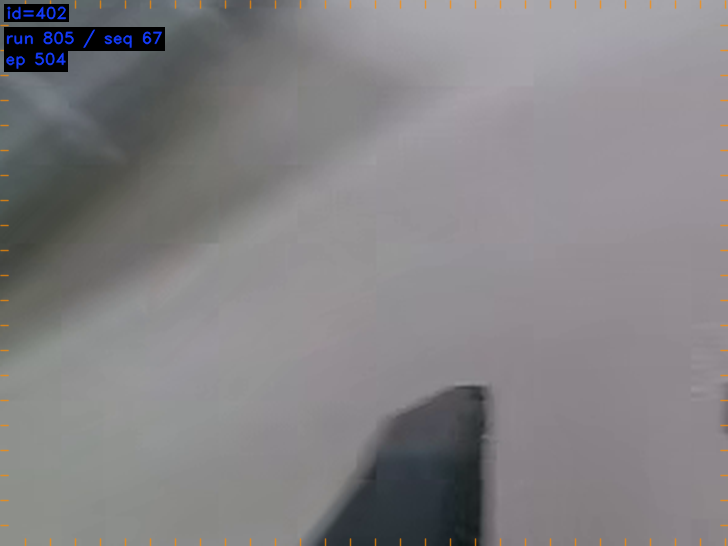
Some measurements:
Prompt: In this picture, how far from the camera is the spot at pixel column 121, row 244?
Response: 213 millimetres

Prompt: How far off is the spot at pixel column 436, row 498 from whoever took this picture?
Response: 73 millimetres

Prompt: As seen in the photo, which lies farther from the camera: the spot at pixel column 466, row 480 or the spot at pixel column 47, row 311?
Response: The spot at pixel column 47, row 311

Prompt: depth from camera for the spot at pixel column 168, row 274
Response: 207 millimetres

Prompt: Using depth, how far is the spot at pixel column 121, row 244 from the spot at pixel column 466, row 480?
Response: 147 millimetres

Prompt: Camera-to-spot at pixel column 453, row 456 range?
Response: 79 millimetres

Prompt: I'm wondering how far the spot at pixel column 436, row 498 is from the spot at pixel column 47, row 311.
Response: 146 millimetres

